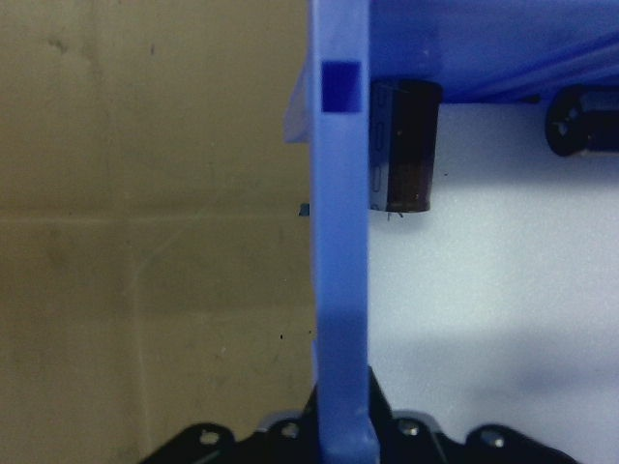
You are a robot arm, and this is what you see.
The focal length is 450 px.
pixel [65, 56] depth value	0.301 m
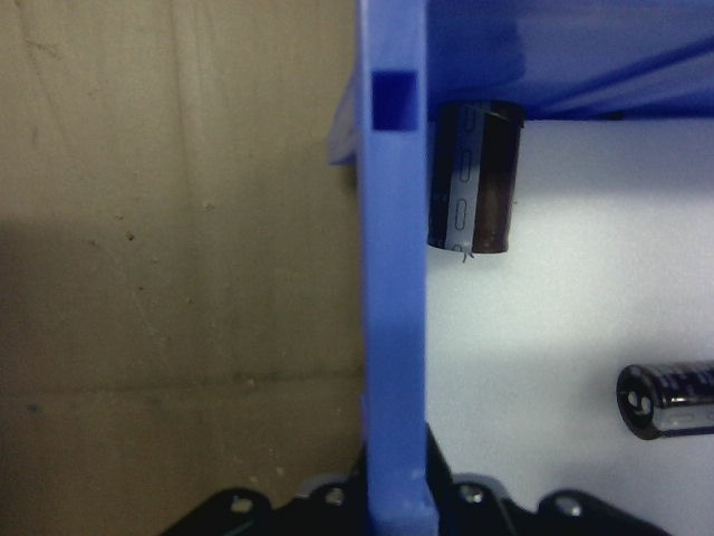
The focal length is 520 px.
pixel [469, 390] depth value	0.264 m
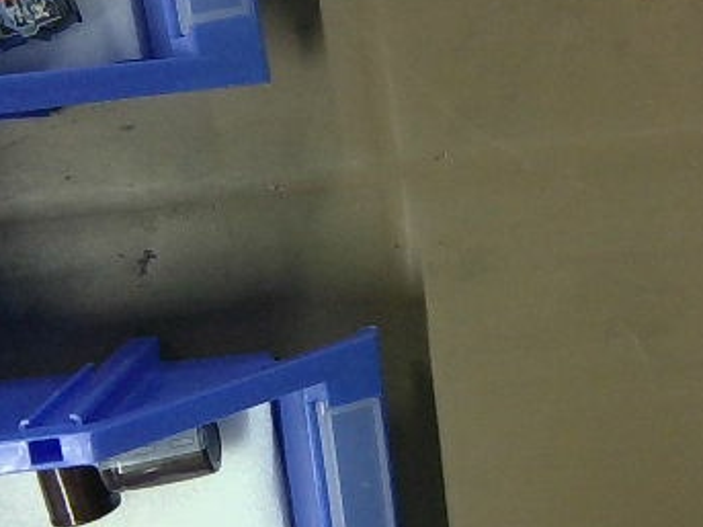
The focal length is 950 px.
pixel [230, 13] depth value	0.337 m
